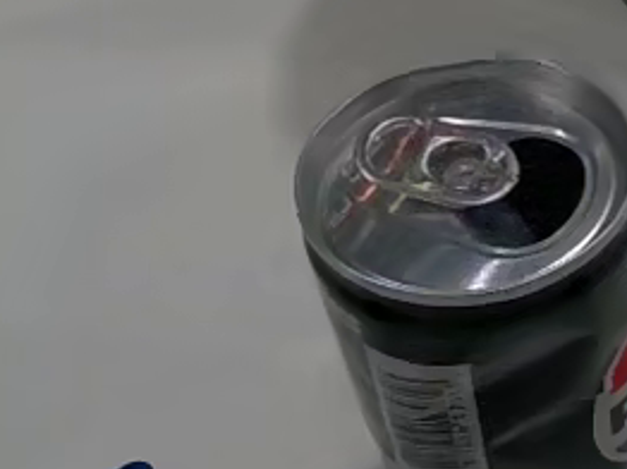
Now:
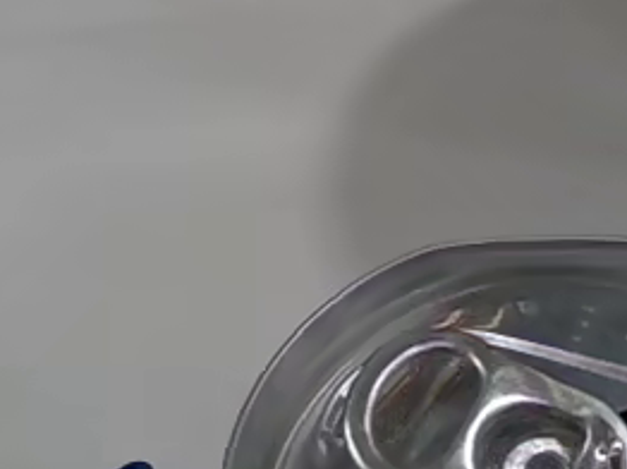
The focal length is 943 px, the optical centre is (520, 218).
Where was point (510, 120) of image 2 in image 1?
[427, 41]
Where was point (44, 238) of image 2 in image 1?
[68, 180]
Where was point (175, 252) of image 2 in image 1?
[177, 176]
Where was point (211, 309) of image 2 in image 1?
[216, 212]
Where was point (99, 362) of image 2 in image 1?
[137, 261]
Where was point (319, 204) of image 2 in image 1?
[284, 125]
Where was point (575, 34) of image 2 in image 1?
out of view
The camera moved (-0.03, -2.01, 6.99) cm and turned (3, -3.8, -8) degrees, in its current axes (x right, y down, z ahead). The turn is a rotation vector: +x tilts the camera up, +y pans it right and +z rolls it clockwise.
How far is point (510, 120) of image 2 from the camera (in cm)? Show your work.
Same point in image 1: (427, 41)
Lens distortion: small
Corrected for the turn = (427, 41) rotated by (-3, 3.8, 8) degrees = (512, 85)
Parallax in y = 85 − 120 = -35 px
Pixels from centre = 85 − 218 = -133 px
Depth = (focal length × move down − pixels from centre × move ahead) ÷ parallax = (943 × (-2.01) − (-133) × 6.99) ÷ (-35) = (-1895.43 − (-929.67)) ÷ (-35) = -965.76 ÷ (-35) = 27.6 cm
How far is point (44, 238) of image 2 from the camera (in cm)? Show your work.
Same point in image 1: (68, 180)
Lens distortion: small
Corrected for the turn = (68, 180) rotated by (-3, 3.8, 8) degrees = (149, 173)
Parallax in x = 149 − 44 = 105 px
Pixels from centre = 149 − 520 = -371 px
Depth = (focal length × move right − pixels from centre × move ahead) ÷ parallax = (943 × (-0.03) − (-371) × 6.99) ÷ 105 = (-28.29 − (-2593.29)) ÷ 105 = 2565 ÷ 105 = 24.4 cm
